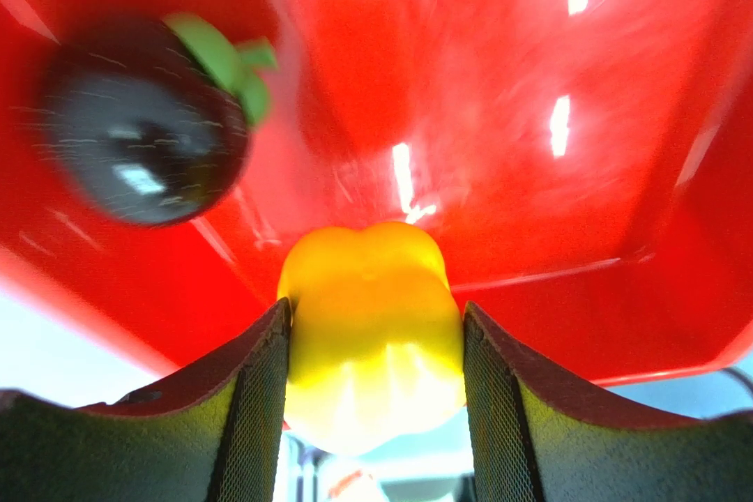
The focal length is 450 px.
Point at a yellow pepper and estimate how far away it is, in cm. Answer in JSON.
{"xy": [369, 324], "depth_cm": 12.7}
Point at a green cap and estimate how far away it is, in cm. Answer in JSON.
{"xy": [213, 56], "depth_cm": 12.9}
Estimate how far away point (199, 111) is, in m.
0.130
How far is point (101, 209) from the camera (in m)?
0.147
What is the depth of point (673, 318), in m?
0.260
